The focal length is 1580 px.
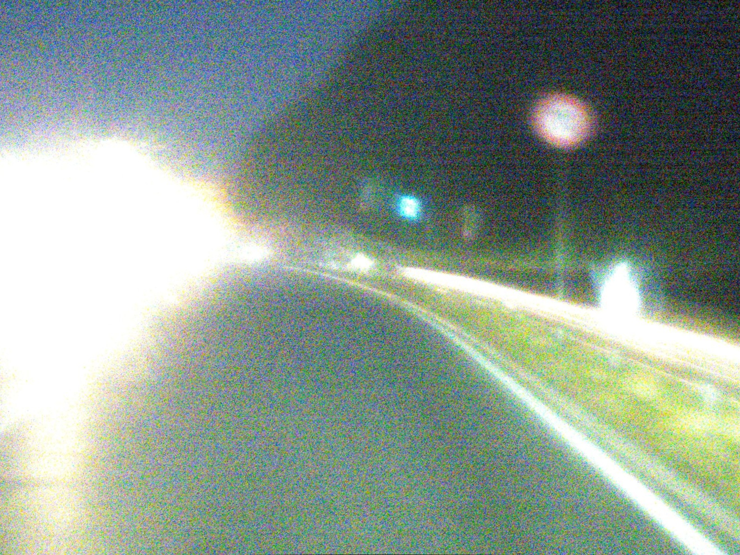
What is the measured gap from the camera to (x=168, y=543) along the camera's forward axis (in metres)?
8.20

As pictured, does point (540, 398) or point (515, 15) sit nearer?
point (540, 398)

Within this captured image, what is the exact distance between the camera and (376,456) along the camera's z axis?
37.6 feet

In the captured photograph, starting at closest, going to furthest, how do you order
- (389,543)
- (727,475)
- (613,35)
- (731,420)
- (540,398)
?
(389,543), (727,475), (731,420), (540,398), (613,35)

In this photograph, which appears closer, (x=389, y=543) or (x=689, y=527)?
(x=389, y=543)

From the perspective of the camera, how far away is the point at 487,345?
23.4m

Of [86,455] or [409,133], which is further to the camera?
[409,133]

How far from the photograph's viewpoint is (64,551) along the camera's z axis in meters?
7.68

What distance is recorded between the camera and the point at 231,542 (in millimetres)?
8094

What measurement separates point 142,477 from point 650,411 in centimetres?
389

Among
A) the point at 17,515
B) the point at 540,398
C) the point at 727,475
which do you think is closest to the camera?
the point at 17,515

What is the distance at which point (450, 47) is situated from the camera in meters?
19.1

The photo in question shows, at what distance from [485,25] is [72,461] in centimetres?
986

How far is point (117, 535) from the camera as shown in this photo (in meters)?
8.42

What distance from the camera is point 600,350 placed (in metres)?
15.5

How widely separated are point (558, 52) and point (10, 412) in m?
8.43

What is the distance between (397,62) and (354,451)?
28.0 feet

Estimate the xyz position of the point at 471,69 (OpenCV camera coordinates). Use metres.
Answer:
(1.22, -2.49, 19.06)

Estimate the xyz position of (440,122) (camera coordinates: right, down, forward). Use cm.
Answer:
(85, -187, 1925)

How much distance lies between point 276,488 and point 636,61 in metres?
10.6

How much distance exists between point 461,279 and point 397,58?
2768 mm

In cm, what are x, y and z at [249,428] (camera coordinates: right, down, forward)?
(-96, 121, 1274)

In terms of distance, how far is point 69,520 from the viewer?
8613mm
